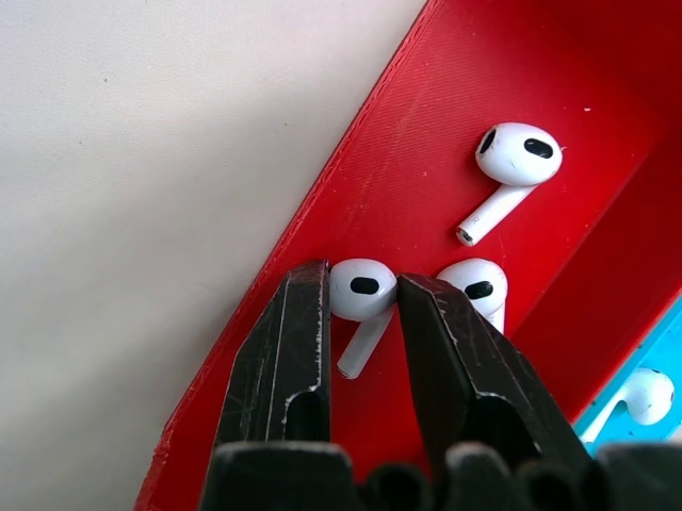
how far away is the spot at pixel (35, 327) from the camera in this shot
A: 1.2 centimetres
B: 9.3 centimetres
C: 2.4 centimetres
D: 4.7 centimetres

B

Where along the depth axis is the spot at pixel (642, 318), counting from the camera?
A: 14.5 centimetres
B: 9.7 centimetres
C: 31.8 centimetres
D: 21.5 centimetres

B

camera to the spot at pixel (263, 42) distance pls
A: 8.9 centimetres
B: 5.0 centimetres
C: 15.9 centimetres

A

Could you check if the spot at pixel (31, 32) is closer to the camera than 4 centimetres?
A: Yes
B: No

B

